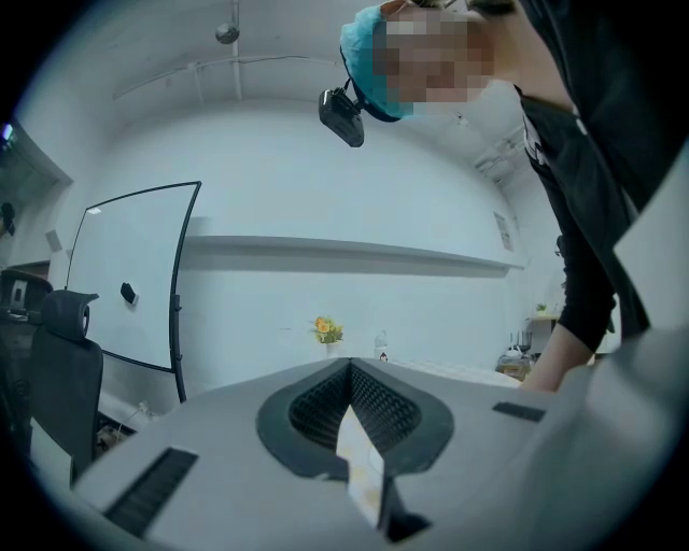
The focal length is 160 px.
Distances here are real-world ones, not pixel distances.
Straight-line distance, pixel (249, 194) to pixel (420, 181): 135 cm.
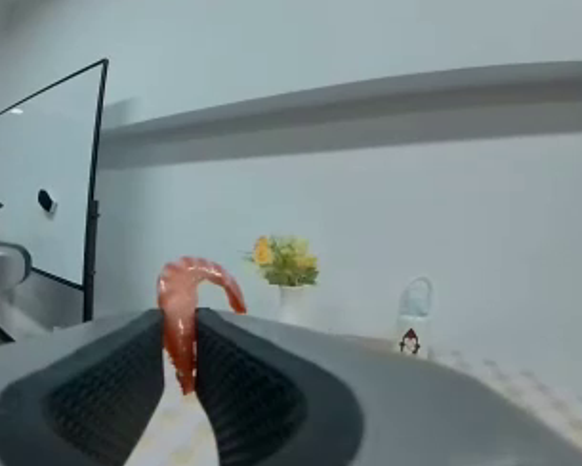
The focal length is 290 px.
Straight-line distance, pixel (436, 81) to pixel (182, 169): 94 cm.
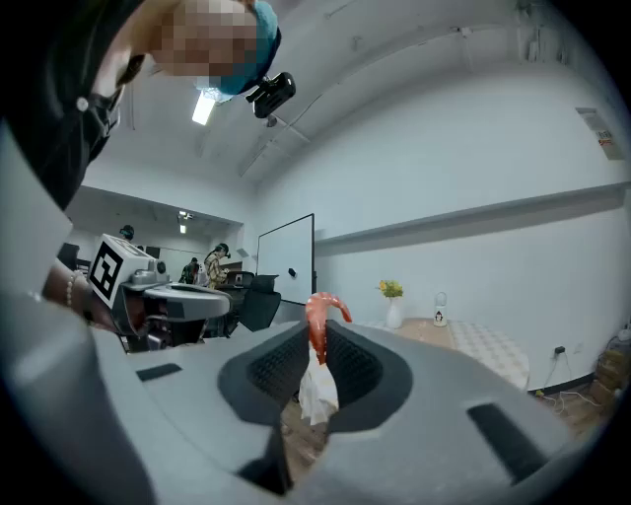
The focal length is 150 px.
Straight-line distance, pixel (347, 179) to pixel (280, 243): 108 cm.
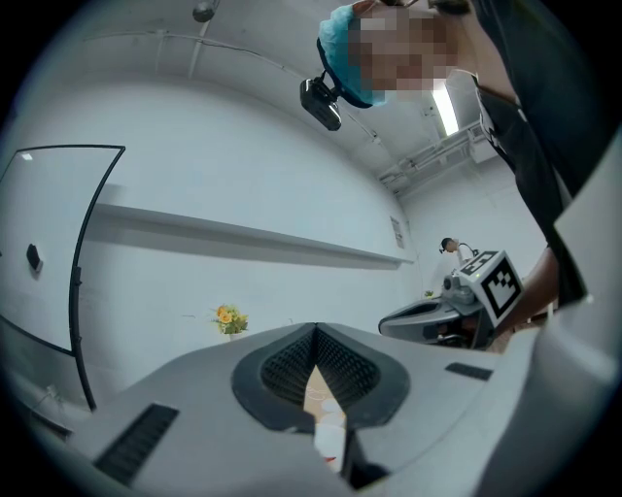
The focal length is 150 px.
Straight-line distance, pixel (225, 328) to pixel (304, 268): 72 cm.
